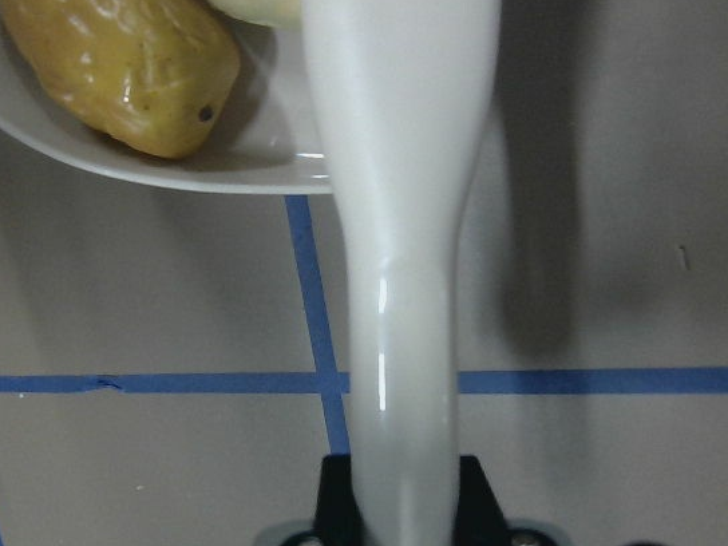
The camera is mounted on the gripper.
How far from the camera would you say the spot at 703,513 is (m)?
0.225 m
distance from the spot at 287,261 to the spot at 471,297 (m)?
0.076 m
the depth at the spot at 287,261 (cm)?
25.4 cm
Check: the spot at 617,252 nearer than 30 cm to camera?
yes
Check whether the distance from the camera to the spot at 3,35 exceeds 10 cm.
yes
